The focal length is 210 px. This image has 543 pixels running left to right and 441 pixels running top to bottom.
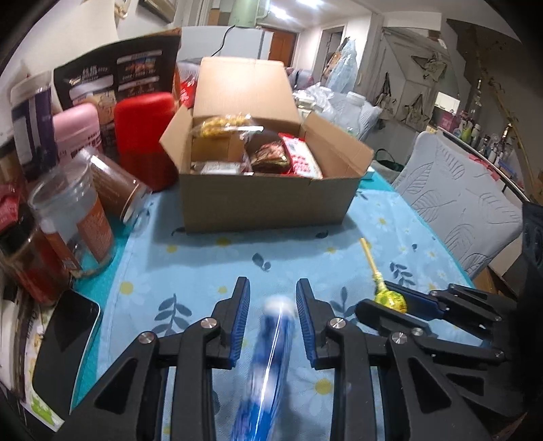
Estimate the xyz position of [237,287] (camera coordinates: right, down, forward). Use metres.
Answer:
(-0.017, 0.030, 0.106)

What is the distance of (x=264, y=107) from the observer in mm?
396

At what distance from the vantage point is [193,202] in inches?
8.52

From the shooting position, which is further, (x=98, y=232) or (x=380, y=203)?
(x=380, y=203)

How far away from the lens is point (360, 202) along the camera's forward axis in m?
0.376

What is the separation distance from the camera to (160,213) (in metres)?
0.264

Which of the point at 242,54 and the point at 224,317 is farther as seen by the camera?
the point at 242,54

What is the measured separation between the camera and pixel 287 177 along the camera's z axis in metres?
0.218

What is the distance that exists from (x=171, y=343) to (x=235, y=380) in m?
0.104

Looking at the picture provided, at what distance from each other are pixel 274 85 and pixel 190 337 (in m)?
0.532

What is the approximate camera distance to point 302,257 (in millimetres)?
251

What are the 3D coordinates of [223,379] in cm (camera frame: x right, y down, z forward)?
(-3.9, 12.2, 13.5)

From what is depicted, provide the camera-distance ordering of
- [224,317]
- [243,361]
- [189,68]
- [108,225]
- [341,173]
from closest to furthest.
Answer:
[224,317], [243,361], [108,225], [341,173], [189,68]

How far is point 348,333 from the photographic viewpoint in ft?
0.229

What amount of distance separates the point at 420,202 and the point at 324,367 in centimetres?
62.2

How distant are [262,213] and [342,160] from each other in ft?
0.531

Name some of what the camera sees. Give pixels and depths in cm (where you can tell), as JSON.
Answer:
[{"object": "red canister", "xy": [146, 136], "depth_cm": 23.4}, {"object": "blue tube", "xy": [272, 356], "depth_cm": 10.1}, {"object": "padded chair", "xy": [458, 204]}, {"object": "phone", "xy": [64, 339]}]

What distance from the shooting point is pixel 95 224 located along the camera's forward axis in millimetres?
159
